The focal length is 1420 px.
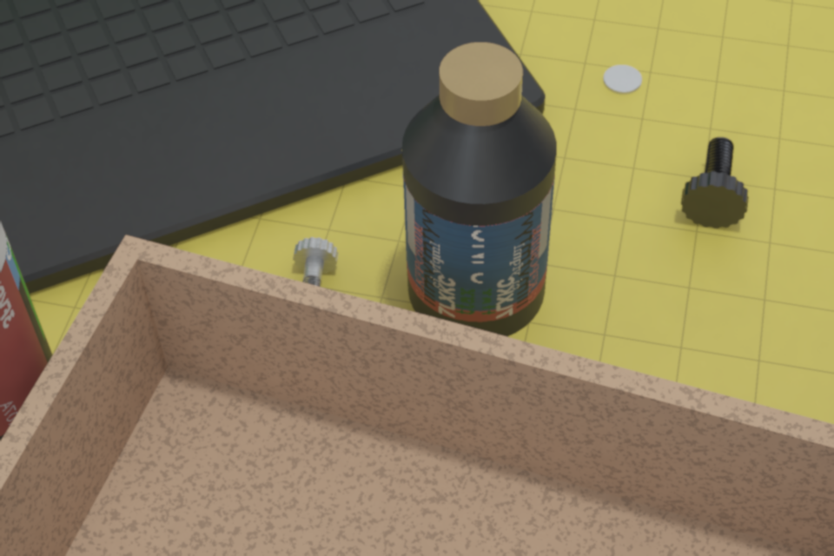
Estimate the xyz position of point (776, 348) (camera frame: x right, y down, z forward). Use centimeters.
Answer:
(15.0, 2.9, 59.1)

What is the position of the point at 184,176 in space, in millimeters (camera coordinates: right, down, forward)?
(-105, -46, 640)

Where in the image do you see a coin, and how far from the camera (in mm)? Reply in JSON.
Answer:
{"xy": [622, 79], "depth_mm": 687}

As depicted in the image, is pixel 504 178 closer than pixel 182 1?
Yes

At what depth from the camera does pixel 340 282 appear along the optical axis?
2.023 ft

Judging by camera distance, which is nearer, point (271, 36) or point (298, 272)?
point (298, 272)

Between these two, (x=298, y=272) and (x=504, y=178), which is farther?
(x=298, y=272)

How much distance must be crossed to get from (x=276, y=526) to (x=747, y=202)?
0.813ft

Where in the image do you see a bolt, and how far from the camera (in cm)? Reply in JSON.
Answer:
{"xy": [314, 259], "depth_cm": 60.8}

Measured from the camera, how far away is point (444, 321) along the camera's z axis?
1.673 ft

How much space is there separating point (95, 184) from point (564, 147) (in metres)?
0.215

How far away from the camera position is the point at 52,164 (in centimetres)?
64.6

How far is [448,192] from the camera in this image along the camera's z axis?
526 millimetres

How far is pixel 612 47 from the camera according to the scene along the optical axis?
0.704 metres

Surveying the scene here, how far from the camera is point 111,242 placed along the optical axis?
0.617 m

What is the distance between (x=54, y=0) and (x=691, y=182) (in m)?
0.332

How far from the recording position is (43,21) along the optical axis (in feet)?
2.311

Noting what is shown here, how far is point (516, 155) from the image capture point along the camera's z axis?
1.716 feet

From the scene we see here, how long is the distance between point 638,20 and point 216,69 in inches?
8.36
